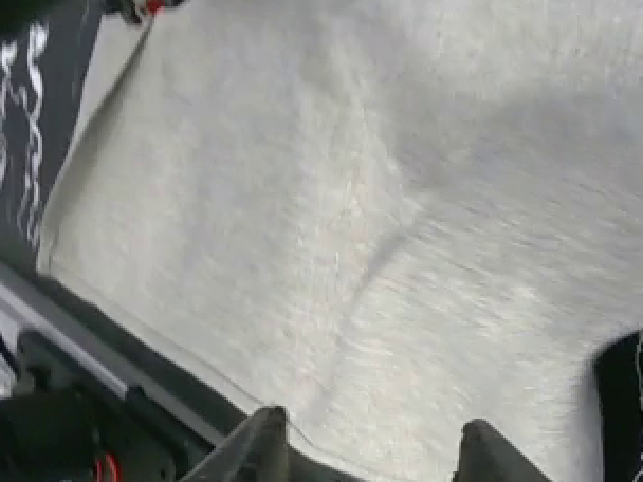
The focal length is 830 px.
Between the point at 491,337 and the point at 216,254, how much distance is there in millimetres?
181

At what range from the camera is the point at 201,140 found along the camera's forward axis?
18.43 inches

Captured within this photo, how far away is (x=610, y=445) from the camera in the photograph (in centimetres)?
29.9

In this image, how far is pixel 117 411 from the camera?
51.8cm

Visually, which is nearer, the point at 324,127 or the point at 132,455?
the point at 324,127

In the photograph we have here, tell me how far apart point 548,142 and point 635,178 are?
0.038m

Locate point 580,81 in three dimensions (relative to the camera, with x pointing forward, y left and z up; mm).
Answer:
(308, -96, 59)

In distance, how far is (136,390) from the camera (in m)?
0.526

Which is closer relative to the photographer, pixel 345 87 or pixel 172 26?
pixel 345 87

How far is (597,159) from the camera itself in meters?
0.303

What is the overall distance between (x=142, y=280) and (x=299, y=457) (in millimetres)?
157

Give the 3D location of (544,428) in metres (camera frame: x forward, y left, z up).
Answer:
(0.318, -0.088, -0.074)

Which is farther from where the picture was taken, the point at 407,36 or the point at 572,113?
the point at 407,36

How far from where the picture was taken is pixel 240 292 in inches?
17.64

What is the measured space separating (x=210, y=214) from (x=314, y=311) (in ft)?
0.307

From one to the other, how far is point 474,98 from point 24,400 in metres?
0.336

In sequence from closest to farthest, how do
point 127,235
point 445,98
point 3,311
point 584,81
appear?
point 584,81, point 445,98, point 127,235, point 3,311

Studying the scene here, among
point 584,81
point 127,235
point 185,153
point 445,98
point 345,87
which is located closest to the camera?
point 584,81

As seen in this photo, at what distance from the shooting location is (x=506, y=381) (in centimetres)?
33.0

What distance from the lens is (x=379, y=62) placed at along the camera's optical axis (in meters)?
0.377

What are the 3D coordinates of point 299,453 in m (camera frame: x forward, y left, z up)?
(0.426, 0.012, -0.111)

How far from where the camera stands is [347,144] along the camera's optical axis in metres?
0.390

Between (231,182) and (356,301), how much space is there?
107 mm
